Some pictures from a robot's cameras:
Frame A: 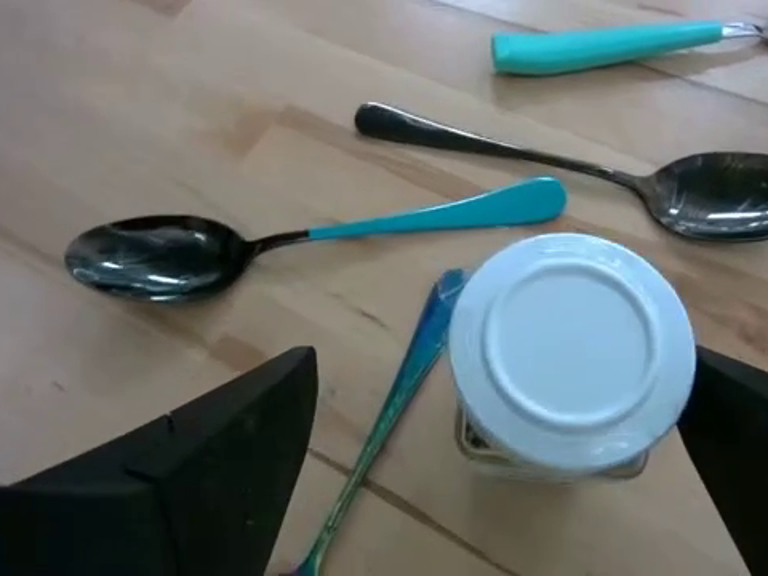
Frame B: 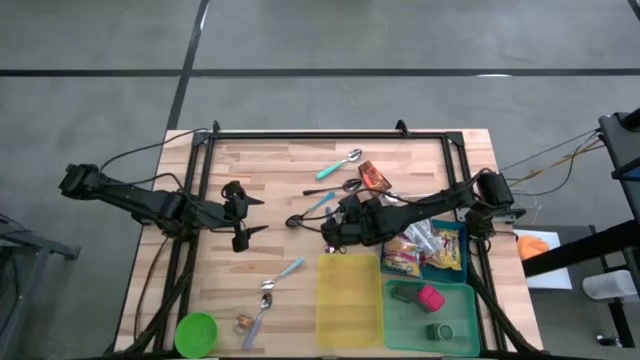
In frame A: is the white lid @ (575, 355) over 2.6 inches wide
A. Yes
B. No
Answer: B
